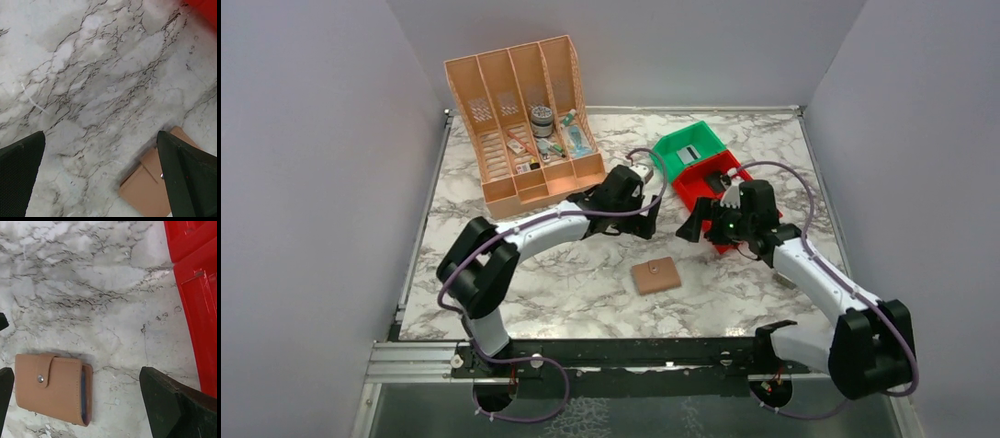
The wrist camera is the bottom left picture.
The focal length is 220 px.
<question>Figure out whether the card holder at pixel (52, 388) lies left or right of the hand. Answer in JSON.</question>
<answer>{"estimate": "left"}</answer>
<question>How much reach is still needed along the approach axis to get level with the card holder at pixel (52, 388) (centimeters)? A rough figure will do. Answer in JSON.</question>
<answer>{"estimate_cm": 4}</answer>
